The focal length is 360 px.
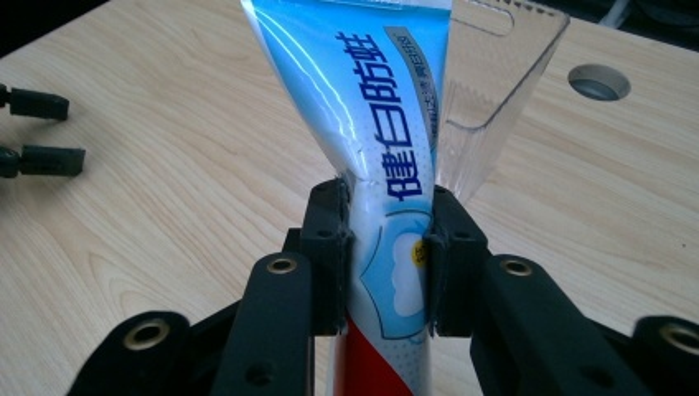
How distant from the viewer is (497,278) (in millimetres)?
70

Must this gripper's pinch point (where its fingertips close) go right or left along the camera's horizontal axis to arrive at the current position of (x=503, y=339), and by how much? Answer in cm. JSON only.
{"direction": "right", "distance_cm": 1.8}

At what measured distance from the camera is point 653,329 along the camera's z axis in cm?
6.0

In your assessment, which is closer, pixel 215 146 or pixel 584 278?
pixel 584 278

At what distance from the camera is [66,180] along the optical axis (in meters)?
0.301

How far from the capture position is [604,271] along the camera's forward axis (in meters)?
0.223

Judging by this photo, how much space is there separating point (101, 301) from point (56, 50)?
34.1 centimetres

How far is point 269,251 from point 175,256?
68mm

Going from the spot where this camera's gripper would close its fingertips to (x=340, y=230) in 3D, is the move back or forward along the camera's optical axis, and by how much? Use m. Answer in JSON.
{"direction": "back", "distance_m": 0.030}

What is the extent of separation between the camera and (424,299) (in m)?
0.085

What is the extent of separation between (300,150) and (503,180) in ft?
0.524

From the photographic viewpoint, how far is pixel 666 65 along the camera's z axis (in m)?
0.319

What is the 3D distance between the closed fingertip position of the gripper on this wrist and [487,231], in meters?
0.158

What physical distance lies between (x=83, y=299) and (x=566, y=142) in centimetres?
37.1

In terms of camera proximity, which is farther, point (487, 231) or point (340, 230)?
point (487, 231)

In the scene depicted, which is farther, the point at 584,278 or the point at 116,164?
the point at 116,164

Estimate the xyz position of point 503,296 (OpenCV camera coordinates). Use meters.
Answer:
(0.028, 0.018, 0.065)

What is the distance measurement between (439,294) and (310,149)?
0.758 ft

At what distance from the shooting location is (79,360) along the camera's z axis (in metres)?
0.220

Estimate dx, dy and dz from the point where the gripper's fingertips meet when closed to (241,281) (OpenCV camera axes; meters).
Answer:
(-0.081, 0.049, 0.127)

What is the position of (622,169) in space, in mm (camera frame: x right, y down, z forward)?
(202, -21, 263)

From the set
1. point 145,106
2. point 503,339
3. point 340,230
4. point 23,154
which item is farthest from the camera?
point 145,106

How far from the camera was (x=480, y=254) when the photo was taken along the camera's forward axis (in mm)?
77

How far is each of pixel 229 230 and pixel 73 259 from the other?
116 mm

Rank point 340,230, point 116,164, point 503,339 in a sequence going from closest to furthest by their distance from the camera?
point 503,339
point 340,230
point 116,164

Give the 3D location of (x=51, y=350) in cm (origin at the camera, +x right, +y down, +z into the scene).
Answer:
(-18.7, 9.6, 22.4)

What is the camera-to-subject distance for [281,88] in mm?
342
